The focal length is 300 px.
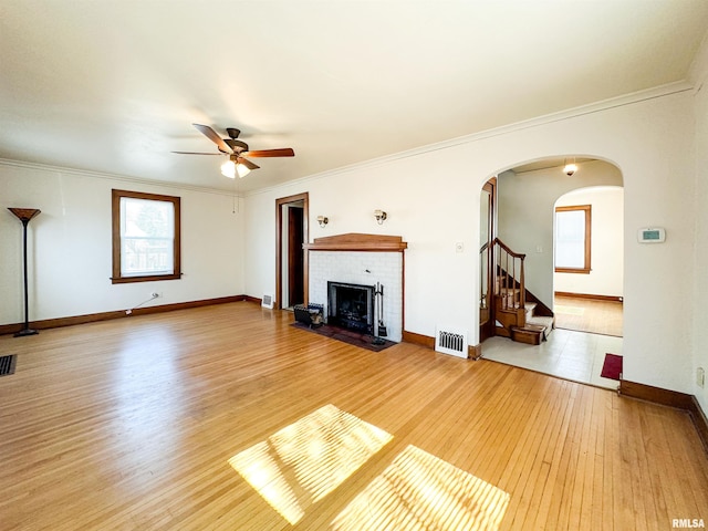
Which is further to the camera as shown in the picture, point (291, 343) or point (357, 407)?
point (291, 343)

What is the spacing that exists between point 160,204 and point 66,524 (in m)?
6.11

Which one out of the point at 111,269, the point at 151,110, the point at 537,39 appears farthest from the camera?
the point at 111,269

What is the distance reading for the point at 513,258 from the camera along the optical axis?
16.2 ft

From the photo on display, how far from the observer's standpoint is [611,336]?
4562 mm

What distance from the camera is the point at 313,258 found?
575 cm

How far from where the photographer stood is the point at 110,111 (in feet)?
9.81

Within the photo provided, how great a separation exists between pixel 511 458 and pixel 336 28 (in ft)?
9.95

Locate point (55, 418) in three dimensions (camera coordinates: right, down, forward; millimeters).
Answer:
(-2429, 1248, 2420)

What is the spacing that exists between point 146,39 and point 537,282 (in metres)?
6.25

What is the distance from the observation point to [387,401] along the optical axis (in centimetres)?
273

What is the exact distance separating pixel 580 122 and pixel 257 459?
13.5 feet

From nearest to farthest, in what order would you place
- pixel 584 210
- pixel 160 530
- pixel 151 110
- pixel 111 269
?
pixel 160 530 < pixel 151 110 < pixel 111 269 < pixel 584 210

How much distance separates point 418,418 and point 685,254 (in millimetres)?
2645

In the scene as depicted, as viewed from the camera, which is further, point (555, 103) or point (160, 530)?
point (555, 103)

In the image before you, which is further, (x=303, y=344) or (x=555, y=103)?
(x=303, y=344)

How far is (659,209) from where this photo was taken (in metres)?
2.61

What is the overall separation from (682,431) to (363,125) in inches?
152

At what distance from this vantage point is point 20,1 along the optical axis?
1689mm

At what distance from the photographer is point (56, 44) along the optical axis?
6.69 feet

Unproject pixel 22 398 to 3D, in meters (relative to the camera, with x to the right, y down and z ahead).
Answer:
(-3.03, 1.22, 2.72)

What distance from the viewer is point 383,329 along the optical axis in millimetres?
4543

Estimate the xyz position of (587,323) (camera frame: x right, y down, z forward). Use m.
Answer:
(4.26, 1.06, 5.41)
